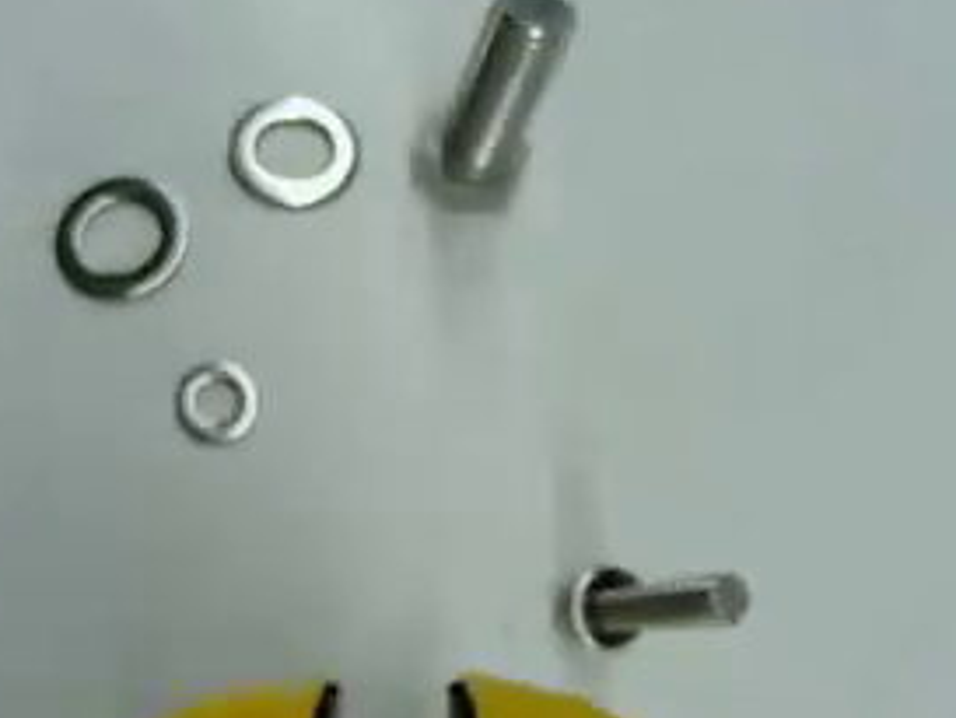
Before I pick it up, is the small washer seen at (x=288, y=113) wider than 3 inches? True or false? false
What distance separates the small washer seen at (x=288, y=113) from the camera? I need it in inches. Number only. 7.9
